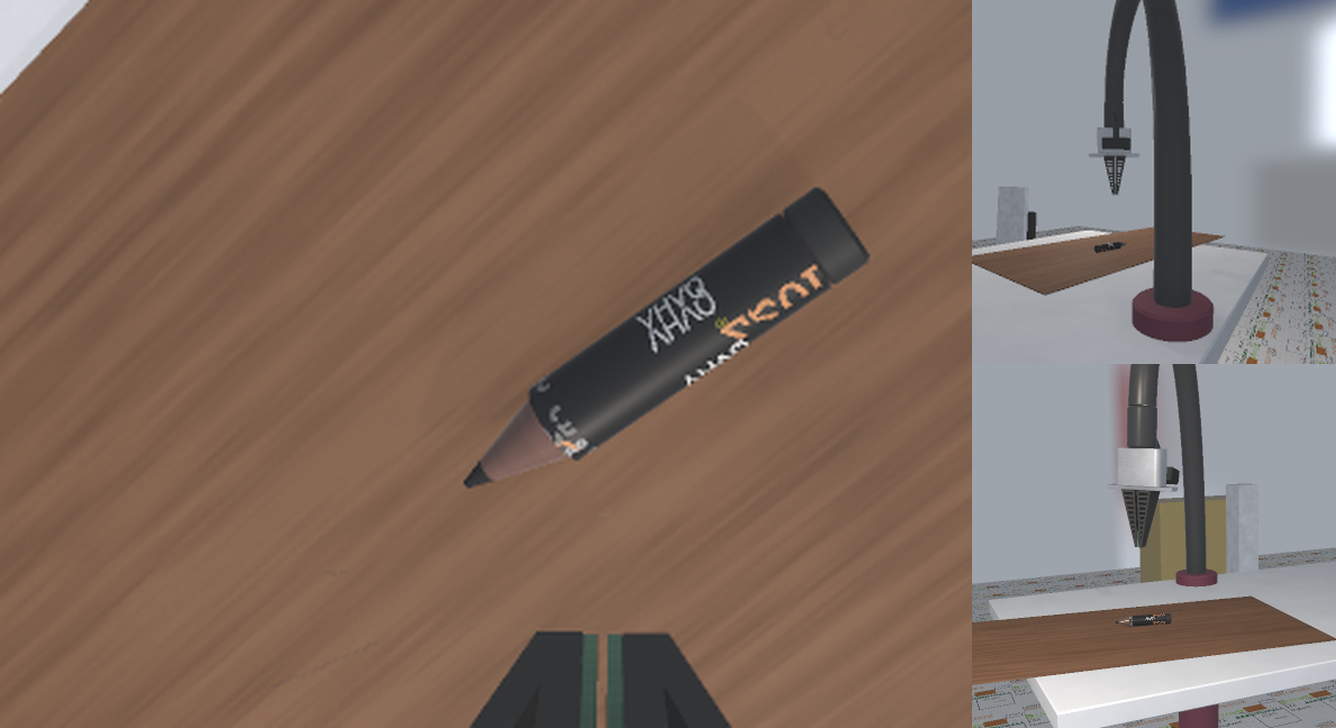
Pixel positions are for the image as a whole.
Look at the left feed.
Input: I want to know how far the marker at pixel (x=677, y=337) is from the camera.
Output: 8.3 in.
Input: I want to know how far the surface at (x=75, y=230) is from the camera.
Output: 9.5 in.
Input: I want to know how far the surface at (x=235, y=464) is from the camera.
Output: 9.9 in.
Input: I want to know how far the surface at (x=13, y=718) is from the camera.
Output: 10.9 in.
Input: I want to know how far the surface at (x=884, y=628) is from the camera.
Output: 9.4 in.
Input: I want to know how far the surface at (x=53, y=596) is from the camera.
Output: 10.5 in.
